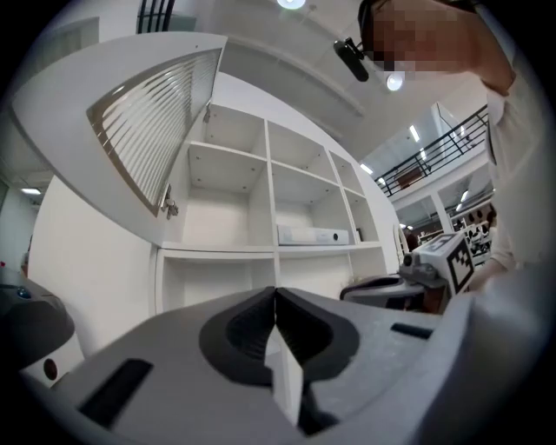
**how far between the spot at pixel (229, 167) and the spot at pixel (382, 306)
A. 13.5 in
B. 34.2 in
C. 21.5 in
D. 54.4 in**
C

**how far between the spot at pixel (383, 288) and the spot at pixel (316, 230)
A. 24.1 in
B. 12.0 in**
B

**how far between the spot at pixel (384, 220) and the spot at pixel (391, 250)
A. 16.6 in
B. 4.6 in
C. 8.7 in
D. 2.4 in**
A

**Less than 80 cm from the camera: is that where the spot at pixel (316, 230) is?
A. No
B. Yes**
B

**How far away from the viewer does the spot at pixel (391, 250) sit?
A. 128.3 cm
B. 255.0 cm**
A

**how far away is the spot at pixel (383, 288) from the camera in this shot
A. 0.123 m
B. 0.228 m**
A

